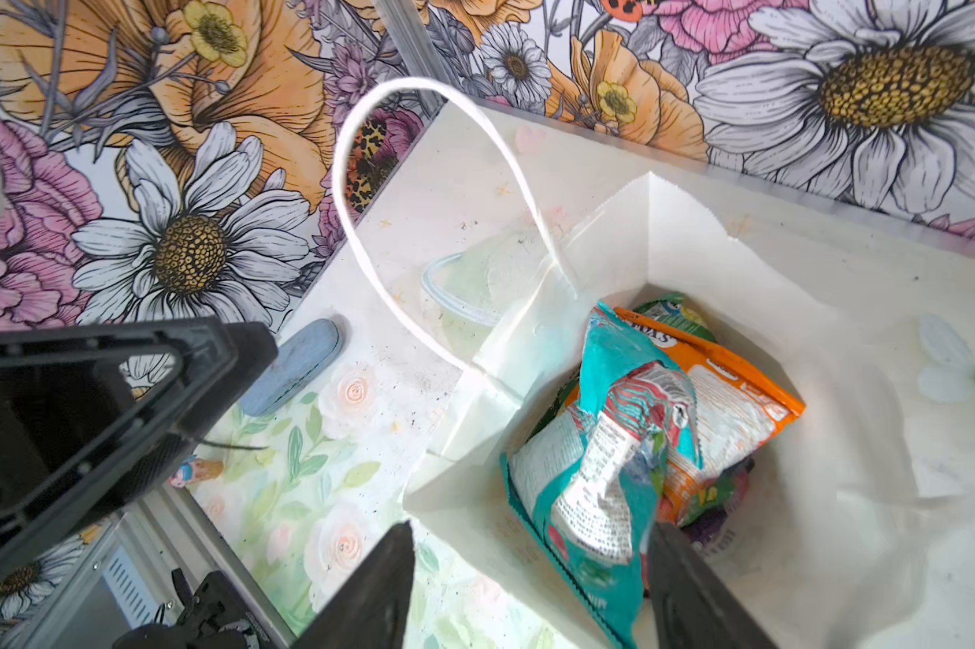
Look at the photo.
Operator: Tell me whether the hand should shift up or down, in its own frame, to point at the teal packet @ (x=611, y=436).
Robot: down
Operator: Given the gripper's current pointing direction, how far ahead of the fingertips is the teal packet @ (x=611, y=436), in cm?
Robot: approximately 7.6 centimeters
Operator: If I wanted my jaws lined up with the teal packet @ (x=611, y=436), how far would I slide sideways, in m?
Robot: right 0.036 meters
